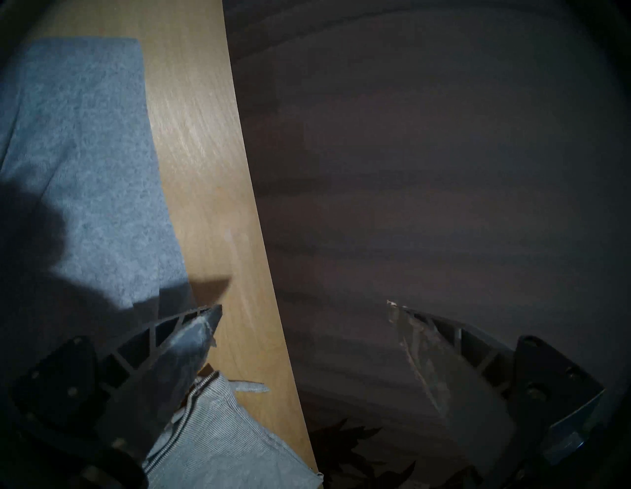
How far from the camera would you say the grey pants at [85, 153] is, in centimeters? It's 8.7 cm away.
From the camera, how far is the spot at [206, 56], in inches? Maybe 6.6 in.
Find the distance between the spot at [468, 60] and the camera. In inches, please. 18.6 in from the camera.
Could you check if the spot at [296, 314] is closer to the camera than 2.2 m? Yes
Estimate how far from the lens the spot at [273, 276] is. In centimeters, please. 100.5 cm.
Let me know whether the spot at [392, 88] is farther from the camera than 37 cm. Yes
